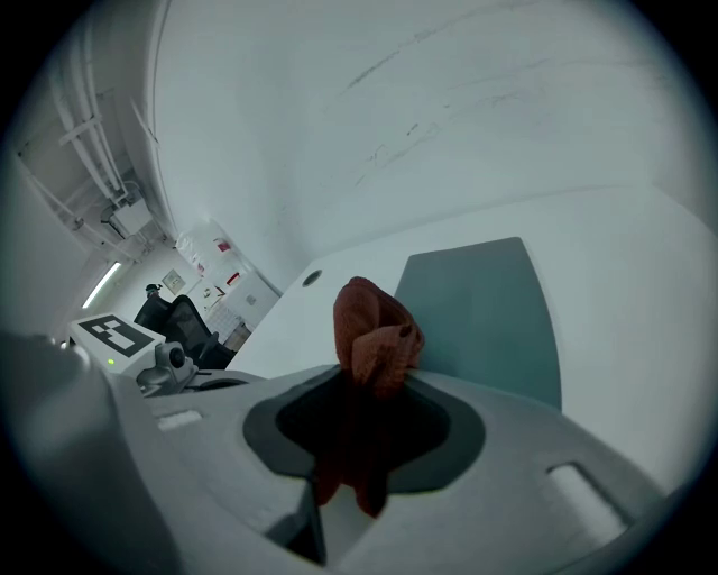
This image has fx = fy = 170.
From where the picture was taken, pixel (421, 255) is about 0.245 m away.
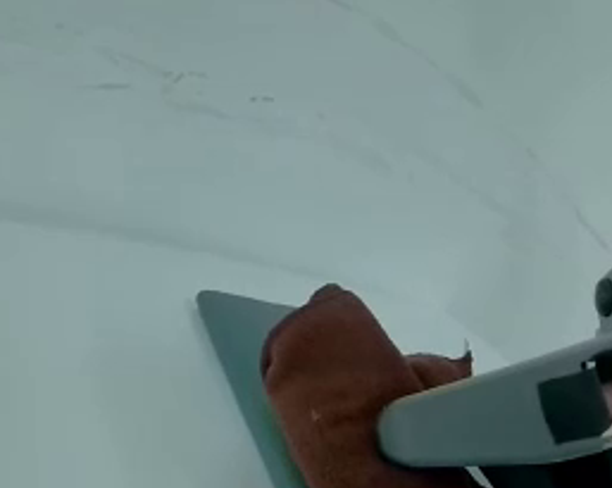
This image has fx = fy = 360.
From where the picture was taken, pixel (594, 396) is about 0.081 m away.
